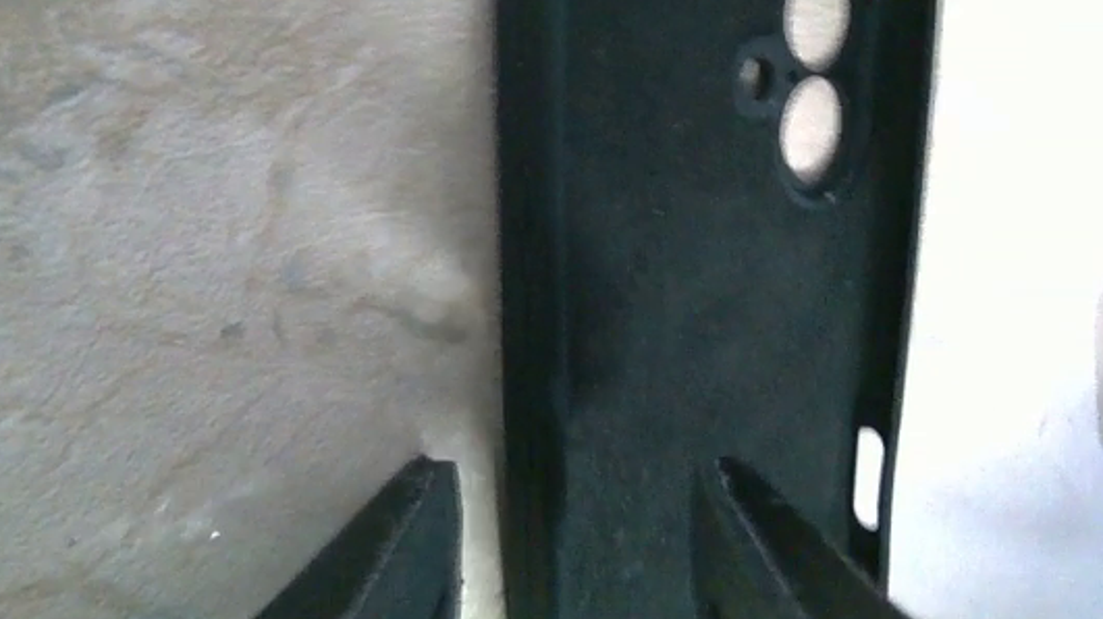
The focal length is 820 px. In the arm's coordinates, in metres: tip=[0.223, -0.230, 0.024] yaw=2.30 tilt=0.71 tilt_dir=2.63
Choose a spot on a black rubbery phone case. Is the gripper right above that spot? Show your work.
Black rubbery phone case: at (707, 306)
Going straight down, the gripper lands at: (526, 470)
Error right in the image ~ 0.033 m
Error up in the image ~ 0.015 m
Image right, in the arm's axes = (cos(yaw), sin(yaw)) = (cos(2.30), sin(2.30)) = (-0.666, 0.746)
Image up, in the arm's axes = (-sin(yaw), cos(yaw)) = (-0.746, -0.666)
Move = error right * image right + error up * image up = 0.033 * (-0.666, 0.746) + 0.015 * (-0.746, -0.666) = (-0.033, 0.015) m
Goal = tip + move = (0.223, -0.230) + (-0.033, 0.015) = (0.190, -0.215) m
Distance to move = sqrt((-0.033)**2 + 0.015**2) = 0.036 m
Lined up (within 0.02 m)? 0.036 >= 0.02, so no
